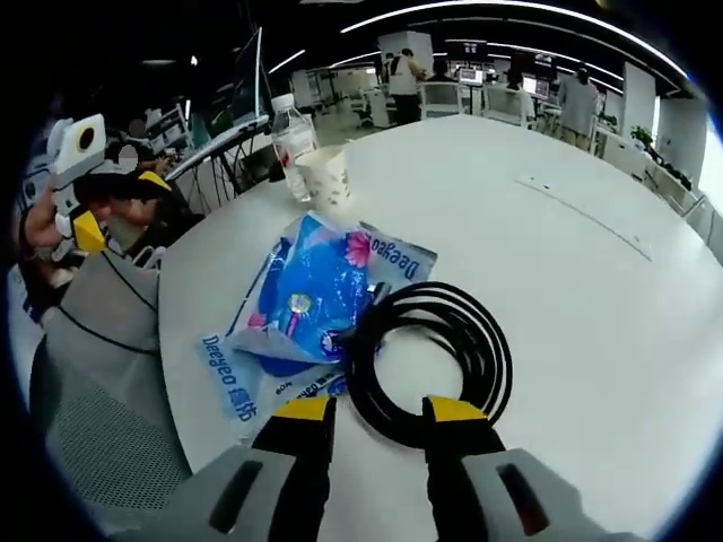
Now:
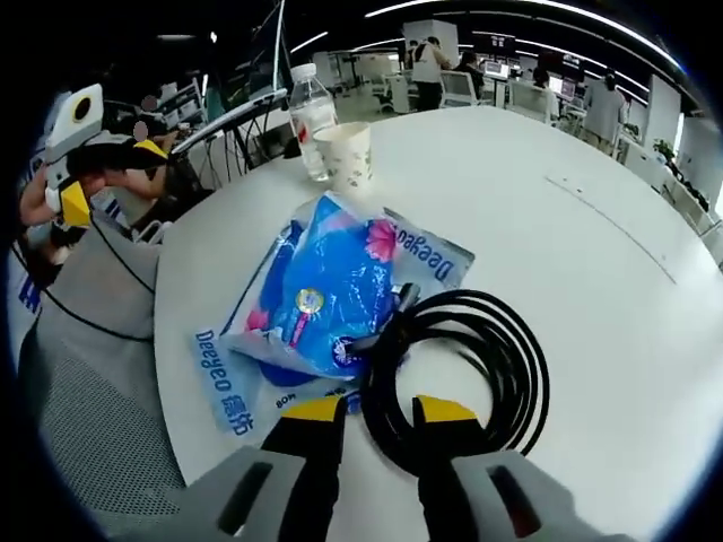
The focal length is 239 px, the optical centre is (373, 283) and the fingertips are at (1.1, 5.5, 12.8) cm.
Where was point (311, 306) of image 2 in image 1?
[301, 307]
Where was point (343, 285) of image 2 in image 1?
[328, 288]
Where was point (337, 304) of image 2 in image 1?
[323, 304]
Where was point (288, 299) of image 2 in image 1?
[282, 303]
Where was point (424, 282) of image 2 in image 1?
[395, 281]
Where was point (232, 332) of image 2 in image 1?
[235, 334]
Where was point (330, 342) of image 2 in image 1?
[319, 335]
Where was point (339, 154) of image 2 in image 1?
[318, 177]
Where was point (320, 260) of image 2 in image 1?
[307, 269]
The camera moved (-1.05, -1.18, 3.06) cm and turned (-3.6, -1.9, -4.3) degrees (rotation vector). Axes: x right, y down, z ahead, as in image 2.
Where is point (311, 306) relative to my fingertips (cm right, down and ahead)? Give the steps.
Same point in image 1: (301, 307)
Lens distortion: small
With the camera's turn undone = (301, 307) rotated by (3.6, 1.9, 4.3) degrees = (309, 287)
Disparity in y = 287 - 306 = -19 px
Pixels from centre = 287 - 283 = 4 px
Depth = (focal length · move down - pixels from centre · move ahead) / disparity = (239 · (-1.18) - 4 · 3.06) / (-19) = (-282.02 - 12.24) / (-19) = -294.26 / (-19) = 15.5 cm
Right of the camera = (x - centre x) · depth / focal length = (311 - 373) · 15.5 / 239 = -4.0 cm
Down from the camera = (y - centre y) · depth / focal length = (306 - 283) · 15.5 / 239 = 1.5 cm
Offset = (right, down, depth) - fingertips = (-4.0, 1.5, 15.5) - (1.1, 5.5, 12.8) = (-5.1, -4.0, 2.7) cm
Would the fingertips close on that exact spot? no
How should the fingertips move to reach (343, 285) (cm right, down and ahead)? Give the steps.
Same point in image 1: (328, 288)
Lens distortion: small
With the camera's turn undone = (328, 288) rotated by (3.6, 1.9, 4.3) degrees = (336, 270)
Disparity in y = 270 - 285 = -15 px
Pixels from centre = 270 - 283 = -13 px
Depth = (focal length · move down - pixels from centre · move ahead) / disparity = (239 · (-1.18) - (-13) · 3.06) / (-15) = (-282.02 - (-39.78)) / (-15) = -242.24 / (-15) = 16.1 cm
Right of the camera = (x - centre x) · depth / focal length = (343 - 373) · 16.1 / 239 = -2.0 cm
Down from the camera = (y - centre y) · depth / focal length = (285 - 283) · 16.1 / 239 = 0.1 cm
Offset = (right, down, depth) - fingertips = (-2.0, 0.1, 16.1) - (1.1, 5.5, 12.8) = (-3.1, -5.4, 3.3) cm
Would the fingertips close on that exact spot? no
